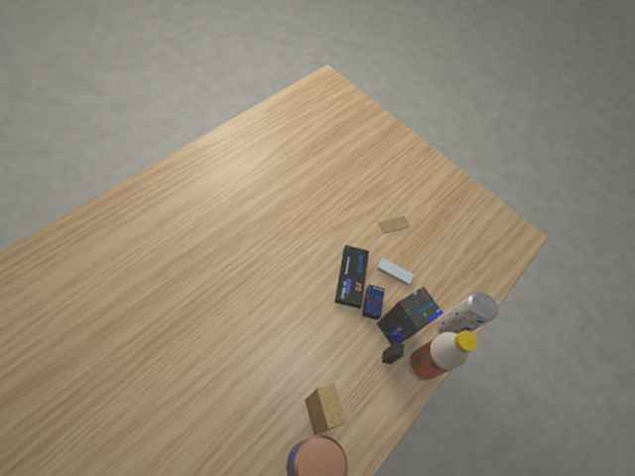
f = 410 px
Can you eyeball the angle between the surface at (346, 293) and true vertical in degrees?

90

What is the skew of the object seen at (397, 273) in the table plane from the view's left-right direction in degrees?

27

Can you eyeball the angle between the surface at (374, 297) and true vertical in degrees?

90

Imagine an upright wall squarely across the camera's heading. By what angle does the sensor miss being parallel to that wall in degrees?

59

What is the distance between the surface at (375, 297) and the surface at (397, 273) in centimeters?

8.1

